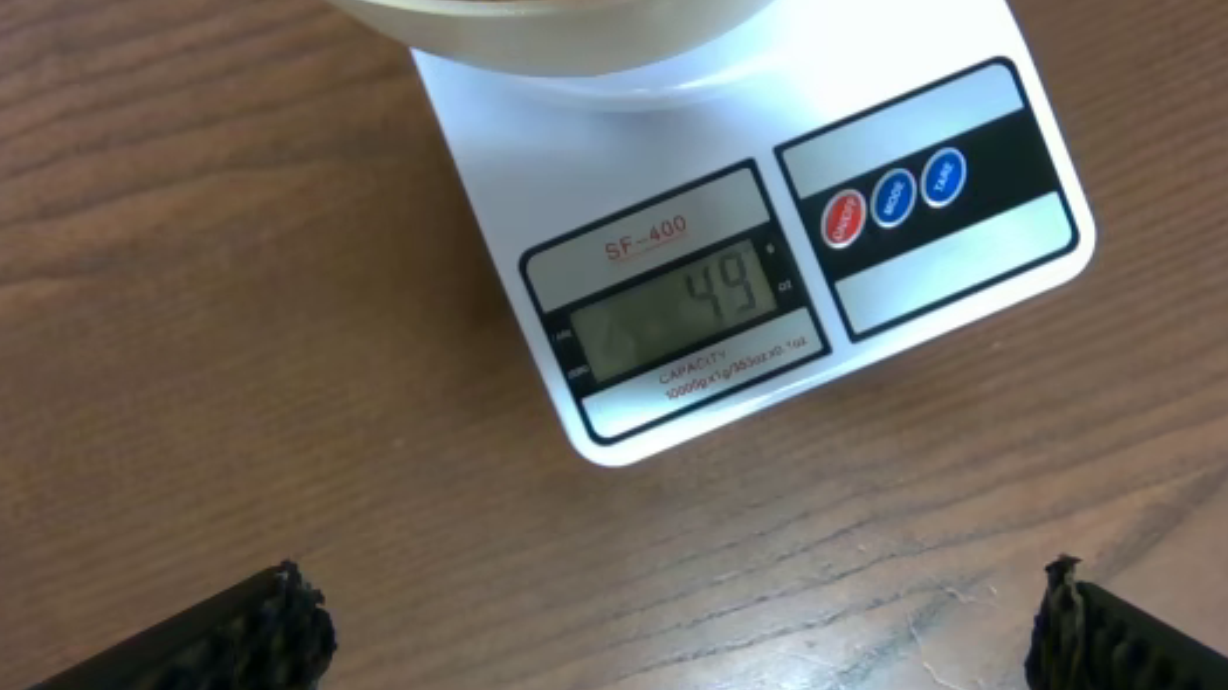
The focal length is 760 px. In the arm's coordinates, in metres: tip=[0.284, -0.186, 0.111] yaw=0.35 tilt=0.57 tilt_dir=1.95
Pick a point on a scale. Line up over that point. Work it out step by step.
Scale: pixel (775, 202)
Where the gripper would land: (688, 523)
Gap right in the image ~ 0.022 m
Gap up in the image ~ 0.084 m
Image right, in the arm's axes = (cos(yaw), sin(yaw)) = (cos(0.35), sin(0.35)) = (0.939, 0.343)
Image up, in the arm's axes = (-sin(yaw), cos(yaw)) = (-0.343, 0.939)
Move = gap right * image right + gap up * image up = 0.022 * (0.939, 0.343) + 0.084 * (-0.343, 0.939) = (-0.008, 0.086) m
Target = tip + move = (0.284, -0.186) + (-0.008, 0.086) = (0.276, -0.100) m
Length of the move = sqrt((-0.008)**2 + 0.086**2) = 0.086 m
Lined up already (within 0.02 m)? 0.086 >= 0.02, so no
